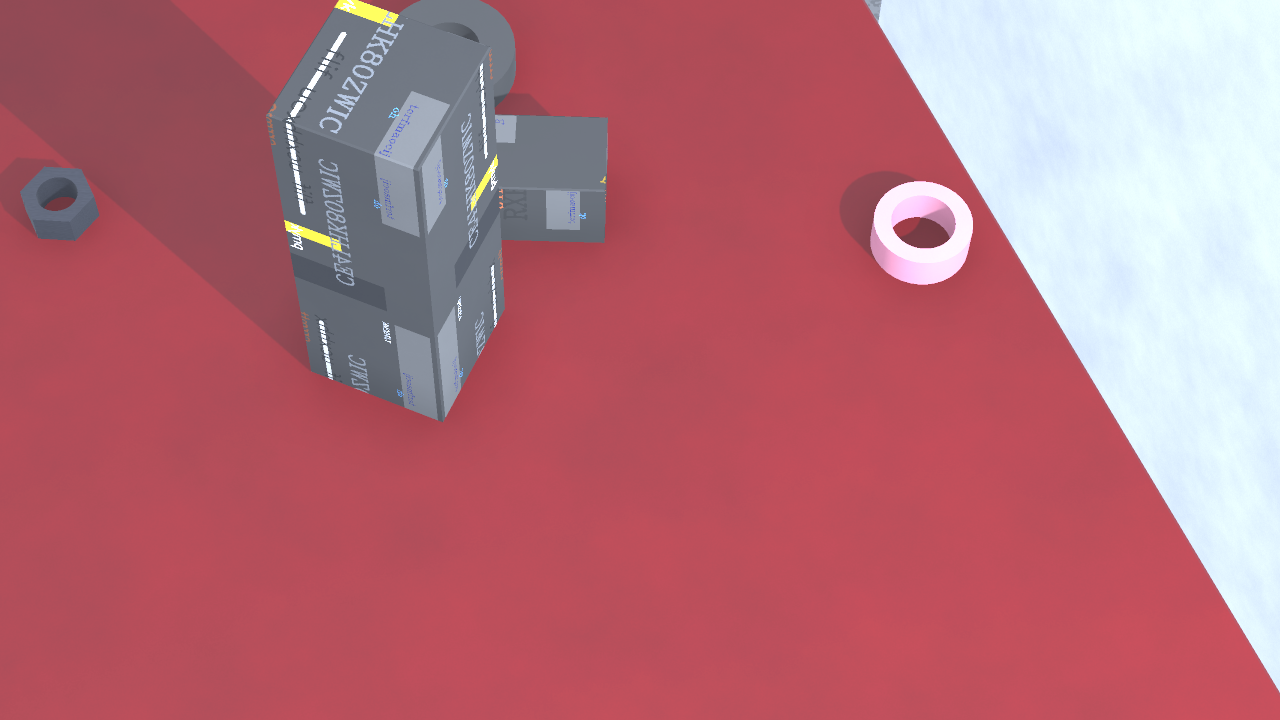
1. Which is nearer to the camera, would you say: the spot at pixel column 377, row 68 or the spot at pixel column 806, row 281?
The spot at pixel column 377, row 68 is in front.
2. Depth of the nut at pixel column 53, row 189 from the viewer in meters? A rough figure will do.
I'd say 1.3m.
3. How far from the camera would you say the spot at pixel column 901, row 173 is in meters? A rough figure will do.
I'd say 1.3m.
4. what is distance of the box at pixel column 552, row 177 to the camera
Report lengths in meters. A rough figure will do.
It's roughly 1.2m from the lens.
